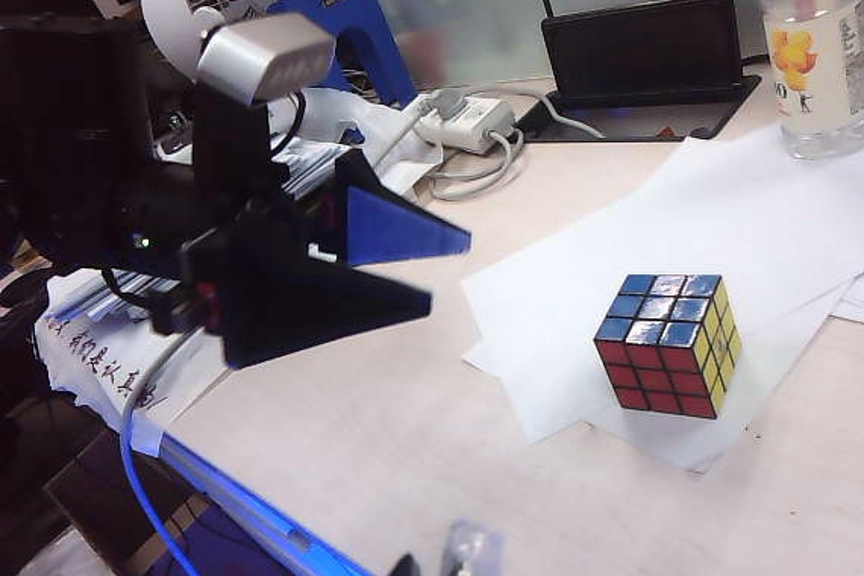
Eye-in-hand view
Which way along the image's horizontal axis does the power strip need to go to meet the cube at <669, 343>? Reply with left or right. right
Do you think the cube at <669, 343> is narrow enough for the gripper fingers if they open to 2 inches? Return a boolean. false
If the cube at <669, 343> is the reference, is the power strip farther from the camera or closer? farther
